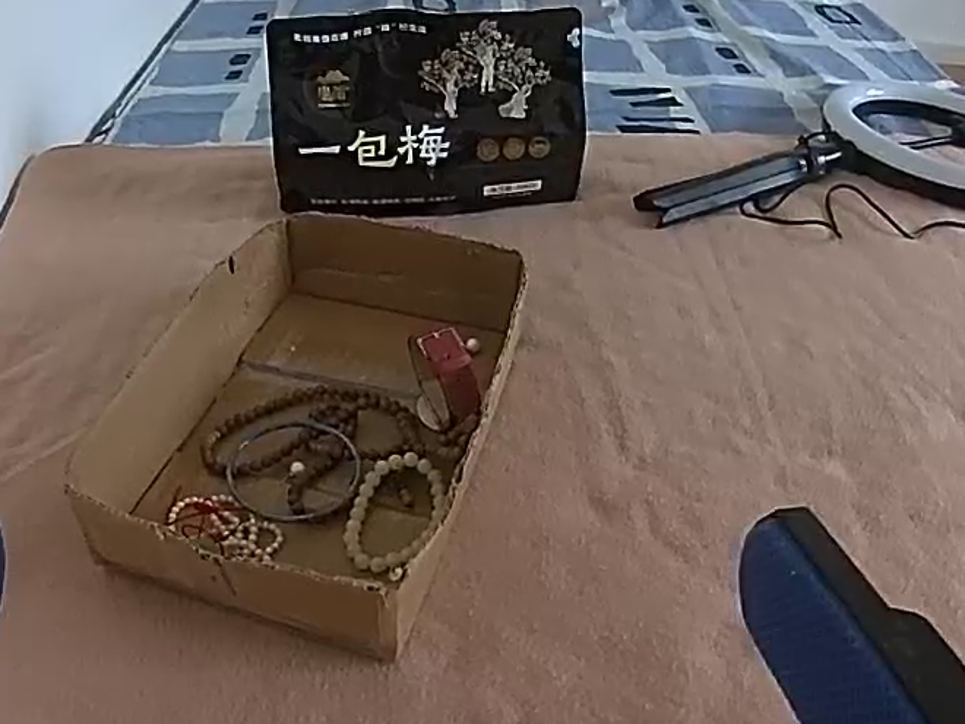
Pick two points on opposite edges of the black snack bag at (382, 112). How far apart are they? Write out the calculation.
Physical size ≈ 23.2 cm
Edges: (272, 115), (584, 107)
Apparent size = √((584 − 272)² + (115 − 107)²) = 312 px
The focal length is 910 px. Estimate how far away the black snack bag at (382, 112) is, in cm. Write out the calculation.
Distance = focal length × physical size / apparent size = 910 × 23.2 / 312 = 67.7 cm
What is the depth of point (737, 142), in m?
0.763
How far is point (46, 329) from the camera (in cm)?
58.8
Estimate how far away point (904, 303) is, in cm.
55.7
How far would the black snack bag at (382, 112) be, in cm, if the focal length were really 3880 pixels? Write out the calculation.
Distance = focal length × physical size / apparent size = 3880 × 23.2 / 312 = 288.5 cm
